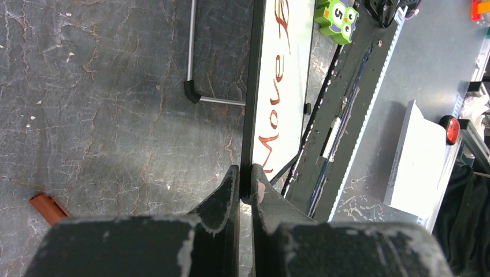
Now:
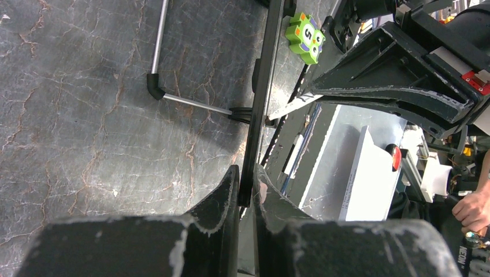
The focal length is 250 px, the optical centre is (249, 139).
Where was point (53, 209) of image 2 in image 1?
[123, 202]
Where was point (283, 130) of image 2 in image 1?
[318, 115]
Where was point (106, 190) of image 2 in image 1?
[160, 185]
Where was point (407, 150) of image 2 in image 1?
[467, 121]
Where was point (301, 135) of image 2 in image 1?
[338, 118]
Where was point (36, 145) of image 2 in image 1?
[104, 153]
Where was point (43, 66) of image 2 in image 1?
[102, 88]
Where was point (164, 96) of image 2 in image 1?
[201, 99]
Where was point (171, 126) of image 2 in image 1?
[209, 125]
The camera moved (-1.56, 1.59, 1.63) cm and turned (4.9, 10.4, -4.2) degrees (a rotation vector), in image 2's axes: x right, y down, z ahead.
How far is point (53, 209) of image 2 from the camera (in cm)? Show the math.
Same point in image 1: (123, 202)
Lens distortion: small
Without the rotation = (123, 202) rotated by (-4.9, -10.4, 4.2) degrees = (49, 222)
Shift in y = 222 − 209 = 13 px
Pixels from centre = 222 − 139 = 83 px
Depth = (focal length × move down − pixels from centre × move ahead) / shift = (250 × 1.59 − 83 × 1.63) / 13 = (397.5 − 135.29) / 13 = 262.21 / 13 = 20.2 cm
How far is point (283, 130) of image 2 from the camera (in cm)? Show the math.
Same point in image 1: (318, 115)
Lens distortion: small
Without the rotation = (318, 115) rotated by (-4.9, -10.4, 4.2) degrees = (272, 140)
Shift in x = 272 − 283 = -11 px
Pixels from centre = 272 − 249 = 23 px
Depth = (focal length × move right − pixels from centre × move ahead) / shift = (250 × (-1.56) − 23 × 1.63) / (-11) = (-390 − 37.49) / (-11) = -427.49 / (-11) = 38.9 cm
